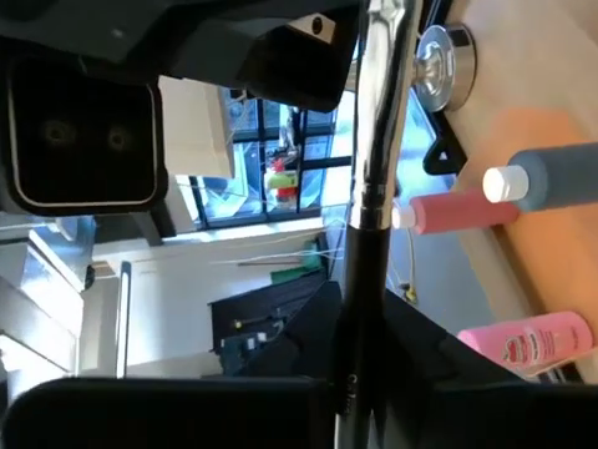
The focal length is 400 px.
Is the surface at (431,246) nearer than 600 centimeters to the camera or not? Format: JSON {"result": true}
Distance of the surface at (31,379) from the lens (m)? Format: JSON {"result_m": 2.862}
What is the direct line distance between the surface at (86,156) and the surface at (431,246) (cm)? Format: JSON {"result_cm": 263.8}
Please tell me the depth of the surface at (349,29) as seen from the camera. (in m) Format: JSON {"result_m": 0.161}
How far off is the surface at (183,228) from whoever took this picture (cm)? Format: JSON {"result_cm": 495.5}
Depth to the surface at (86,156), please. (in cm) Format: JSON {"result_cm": 12.1}
